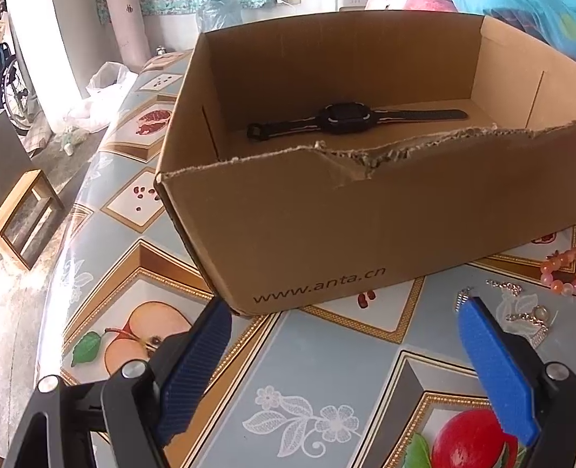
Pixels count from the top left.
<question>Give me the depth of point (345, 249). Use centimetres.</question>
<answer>Approximately 15.8 cm.</answer>
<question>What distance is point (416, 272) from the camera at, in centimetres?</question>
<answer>Approximately 19.0 cm.</answer>
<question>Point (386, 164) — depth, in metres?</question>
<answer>Approximately 0.118 m.</answer>
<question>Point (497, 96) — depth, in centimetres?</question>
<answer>Approximately 27.9 cm.</answer>
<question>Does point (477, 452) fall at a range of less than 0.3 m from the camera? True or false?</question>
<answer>True.</answer>
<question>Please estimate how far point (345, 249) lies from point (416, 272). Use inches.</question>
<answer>Approximately 2.4 in.</answer>
